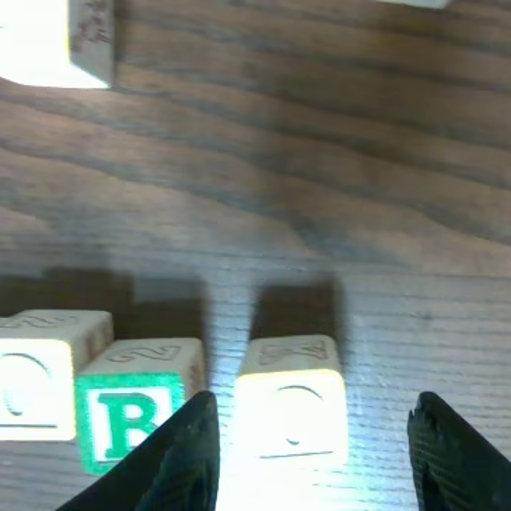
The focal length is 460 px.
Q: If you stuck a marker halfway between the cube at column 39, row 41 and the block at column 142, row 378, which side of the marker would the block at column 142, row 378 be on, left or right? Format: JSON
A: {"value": "right"}
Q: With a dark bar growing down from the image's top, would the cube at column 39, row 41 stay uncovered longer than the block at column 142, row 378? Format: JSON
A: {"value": "no"}
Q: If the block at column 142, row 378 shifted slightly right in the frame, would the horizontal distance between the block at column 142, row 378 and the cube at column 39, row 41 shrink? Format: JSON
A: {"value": "no"}
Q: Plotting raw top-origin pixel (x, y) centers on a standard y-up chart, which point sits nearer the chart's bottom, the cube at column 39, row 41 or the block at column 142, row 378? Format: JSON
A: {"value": "the cube"}
